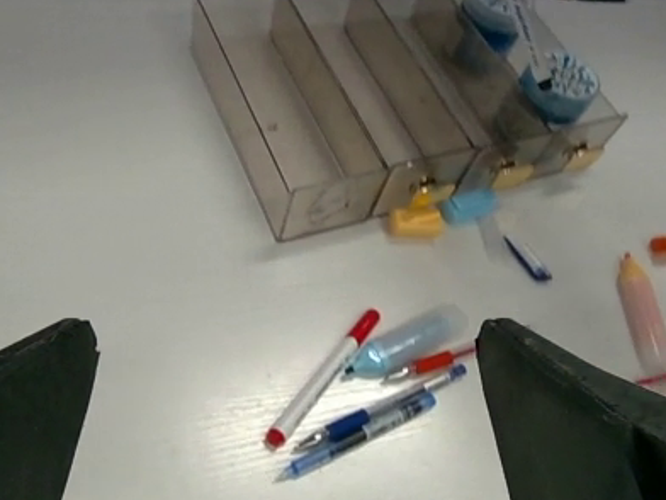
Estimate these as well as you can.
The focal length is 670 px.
> In gripper-forward terms, how far away is the red pen near x=428, y=364 from the tips? Tell me briefly.
About 15.4 centimetres along the axis.
> Should the end effector go left or right so it's aligned with the dark blue pen near x=349, y=424? Answer in a sentence.
For the dark blue pen near x=349, y=424, it's right.
> Measure the sideways offset of the red pen near x=428, y=364 from the jaws. Answer in a sentence.
It's 8.9 centimetres to the right.
> right shift needed to reach the red cap near x=371, y=317? Answer yes or no.
yes
> Is the dark blue pen near x=349, y=424 beyond where the jaws end up after a 8 centimetres advance along their pointing direction? Answer yes or no.
yes
> If the gripper were to line up with the red-capped marker near x=333, y=364, would it shift left or right? Answer in a sentence.
The answer is right.
